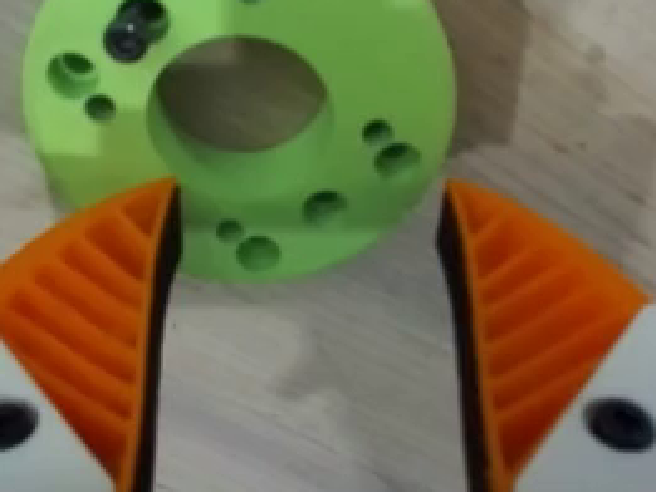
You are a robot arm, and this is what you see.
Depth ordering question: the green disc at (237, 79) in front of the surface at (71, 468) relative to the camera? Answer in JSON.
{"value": false}
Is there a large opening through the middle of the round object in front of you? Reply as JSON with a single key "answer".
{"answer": "yes"}
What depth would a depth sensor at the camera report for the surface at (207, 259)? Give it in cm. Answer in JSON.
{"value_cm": 20.4}
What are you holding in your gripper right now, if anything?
Nothing.
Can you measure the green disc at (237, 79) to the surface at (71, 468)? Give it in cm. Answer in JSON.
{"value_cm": 9.4}
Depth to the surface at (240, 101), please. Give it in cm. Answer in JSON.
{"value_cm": 20.1}
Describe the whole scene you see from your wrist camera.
A green ring-shaped part with a large central hole and several smaller holes lies on a pale, streaky surface, with a small black piece at one of its holes. Two orange ribbed fingers with dark inner faces reach in from the left and right, attached to white mounts with dark round fasteners.
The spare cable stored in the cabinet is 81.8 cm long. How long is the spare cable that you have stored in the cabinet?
81.8 cm
